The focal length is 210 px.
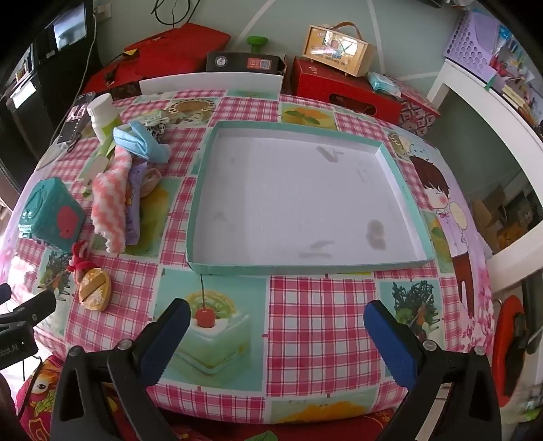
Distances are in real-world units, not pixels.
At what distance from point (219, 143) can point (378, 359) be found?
0.367 metres

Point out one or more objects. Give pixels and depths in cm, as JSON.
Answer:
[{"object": "tray", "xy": [404, 200], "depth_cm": 28.0}, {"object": "purple packet", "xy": [134, 203], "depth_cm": 19.8}]

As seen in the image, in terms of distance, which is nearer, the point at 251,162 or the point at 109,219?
the point at 109,219

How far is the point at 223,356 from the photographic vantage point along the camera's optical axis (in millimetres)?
171

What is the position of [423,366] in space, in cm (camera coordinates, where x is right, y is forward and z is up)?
(5.3, 5.0, -4.6)

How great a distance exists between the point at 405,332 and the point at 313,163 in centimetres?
28.1

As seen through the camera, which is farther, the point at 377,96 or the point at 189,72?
the point at 377,96

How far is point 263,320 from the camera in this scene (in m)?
0.193

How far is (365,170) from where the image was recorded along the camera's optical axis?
0.316m

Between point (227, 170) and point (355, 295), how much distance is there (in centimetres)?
22.9

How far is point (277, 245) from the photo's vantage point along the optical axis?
0.231 meters

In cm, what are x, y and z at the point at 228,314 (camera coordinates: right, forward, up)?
(-4.6, 19.2, -7.5)

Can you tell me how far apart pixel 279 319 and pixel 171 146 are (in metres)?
0.309

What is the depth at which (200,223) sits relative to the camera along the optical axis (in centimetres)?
23.1

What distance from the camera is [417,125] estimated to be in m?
0.556

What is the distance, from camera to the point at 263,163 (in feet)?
0.945

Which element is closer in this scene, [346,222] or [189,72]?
[346,222]

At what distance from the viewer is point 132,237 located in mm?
195
